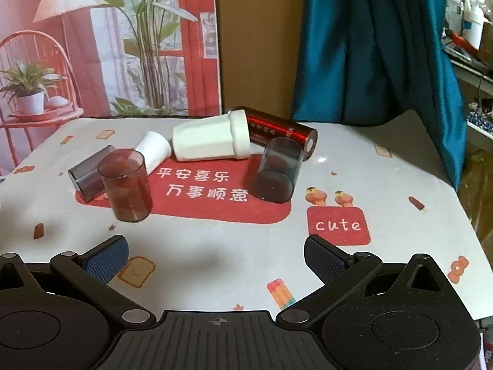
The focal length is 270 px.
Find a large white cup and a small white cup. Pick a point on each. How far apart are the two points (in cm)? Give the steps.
Large white cup: pixel (222, 136), depth: about 45.8 cm
Small white cup: pixel (155, 147), depth: about 46.8 cm
Offset in the image plane: about 11.8 cm
Depth offset = 46.8 - 45.8 = 1.0 cm
Straight-line distance = sqrt(offset in the image plane^2 + depth offset^2) = sqrt(11.8^2 + 1.0^2) = 11.8 cm
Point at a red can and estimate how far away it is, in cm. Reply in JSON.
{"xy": [266, 126], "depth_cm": 50.1}
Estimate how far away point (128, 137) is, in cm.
60.2
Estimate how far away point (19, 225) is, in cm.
38.1
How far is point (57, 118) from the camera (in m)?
0.871
